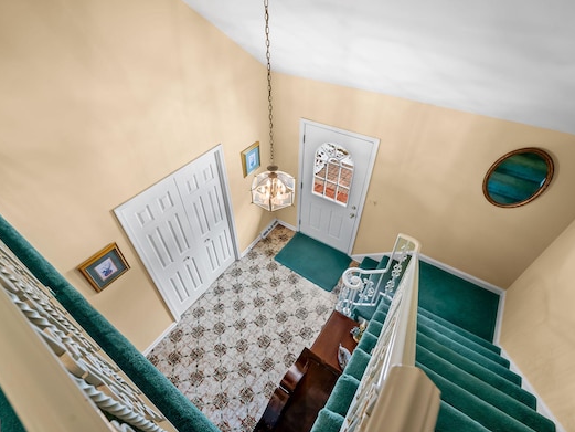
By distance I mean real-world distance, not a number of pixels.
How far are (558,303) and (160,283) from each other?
360 centimetres

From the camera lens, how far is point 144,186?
2.54 metres

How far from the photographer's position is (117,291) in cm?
265

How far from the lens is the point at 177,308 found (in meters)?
3.48

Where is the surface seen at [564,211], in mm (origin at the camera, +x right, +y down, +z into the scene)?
(2473, -45, 2616)

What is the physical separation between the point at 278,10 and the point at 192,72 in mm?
998

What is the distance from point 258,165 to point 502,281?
332 cm

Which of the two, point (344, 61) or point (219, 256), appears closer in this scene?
point (344, 61)

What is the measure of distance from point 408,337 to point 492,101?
228cm

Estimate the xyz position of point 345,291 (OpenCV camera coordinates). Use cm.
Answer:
(63, 81, 310)

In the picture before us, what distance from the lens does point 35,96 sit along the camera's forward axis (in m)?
1.68

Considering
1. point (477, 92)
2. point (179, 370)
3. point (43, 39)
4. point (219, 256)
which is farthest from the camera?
point (219, 256)

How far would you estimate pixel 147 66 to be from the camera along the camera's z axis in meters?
2.17

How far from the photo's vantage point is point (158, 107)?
7.79 ft

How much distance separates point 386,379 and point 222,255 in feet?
11.9

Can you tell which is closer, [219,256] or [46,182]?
[46,182]

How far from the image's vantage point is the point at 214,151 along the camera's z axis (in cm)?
312

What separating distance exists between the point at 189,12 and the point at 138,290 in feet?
8.69

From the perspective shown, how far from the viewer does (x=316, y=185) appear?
418cm

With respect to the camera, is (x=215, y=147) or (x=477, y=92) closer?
(x=477, y=92)

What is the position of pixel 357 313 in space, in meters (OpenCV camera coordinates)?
(0.81, 1.14, 3.36)

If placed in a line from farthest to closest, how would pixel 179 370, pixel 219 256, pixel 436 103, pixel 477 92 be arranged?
pixel 219 256 > pixel 179 370 > pixel 436 103 > pixel 477 92

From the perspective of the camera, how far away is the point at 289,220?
489 cm
